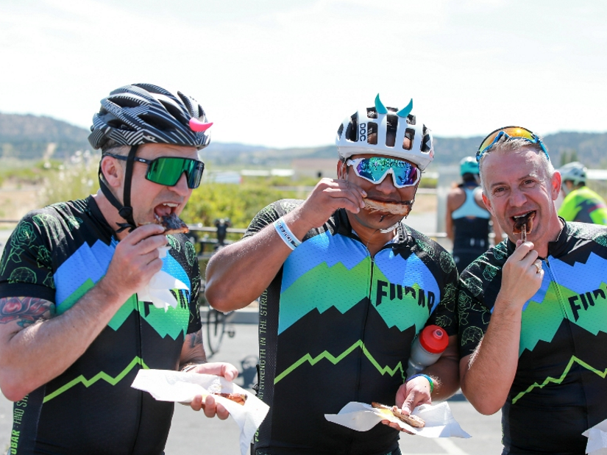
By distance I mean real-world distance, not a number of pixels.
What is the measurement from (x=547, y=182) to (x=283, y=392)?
5.20 feet

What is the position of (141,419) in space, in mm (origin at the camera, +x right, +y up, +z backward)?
(-640, -760, -2443)

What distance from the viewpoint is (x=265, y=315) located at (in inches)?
112

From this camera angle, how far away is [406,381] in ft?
8.75

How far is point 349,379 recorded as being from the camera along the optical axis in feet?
8.77

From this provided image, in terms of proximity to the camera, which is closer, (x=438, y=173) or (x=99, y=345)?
(x=99, y=345)

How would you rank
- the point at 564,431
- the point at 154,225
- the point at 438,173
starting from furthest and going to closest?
the point at 438,173 → the point at 564,431 → the point at 154,225

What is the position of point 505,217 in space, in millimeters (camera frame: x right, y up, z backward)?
(962, 49, -2895)

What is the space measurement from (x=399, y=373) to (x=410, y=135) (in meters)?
1.10

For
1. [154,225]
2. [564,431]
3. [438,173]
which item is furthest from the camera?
[438,173]

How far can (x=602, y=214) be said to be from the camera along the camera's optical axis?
771cm

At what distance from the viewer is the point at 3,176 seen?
236ft

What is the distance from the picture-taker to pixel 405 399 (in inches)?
100

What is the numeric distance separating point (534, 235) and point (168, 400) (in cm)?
179

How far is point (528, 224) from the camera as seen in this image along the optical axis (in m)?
2.83

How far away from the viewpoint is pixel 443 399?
109 inches

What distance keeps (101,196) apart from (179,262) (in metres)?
0.44

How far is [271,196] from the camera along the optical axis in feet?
97.2

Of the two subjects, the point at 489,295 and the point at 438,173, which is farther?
the point at 438,173

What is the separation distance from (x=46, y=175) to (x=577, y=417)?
52.1 ft

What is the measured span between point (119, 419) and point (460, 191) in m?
7.77

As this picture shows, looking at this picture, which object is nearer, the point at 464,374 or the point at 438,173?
the point at 464,374

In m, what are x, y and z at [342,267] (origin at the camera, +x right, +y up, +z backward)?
(0.18, -0.18, -2.79)
